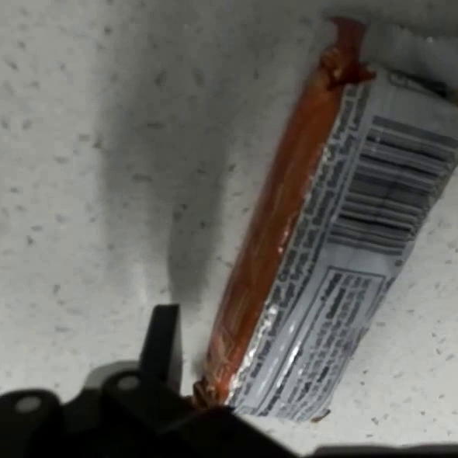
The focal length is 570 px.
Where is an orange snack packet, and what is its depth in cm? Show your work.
Position in the image: (324, 243)
Endpoints: (262, 416), (418, 35)
Size in pixels = sqrt((418 - 262)**2 + (416 - 35)**2) = 412 px
Physical size ~ 10.9 cm
Distance from the camera = focal length * physical size / size in pixels = 570 * 10.9 / 412 = 15.1 cm
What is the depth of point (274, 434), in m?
0.20
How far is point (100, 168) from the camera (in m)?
0.15
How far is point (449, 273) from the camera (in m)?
0.19
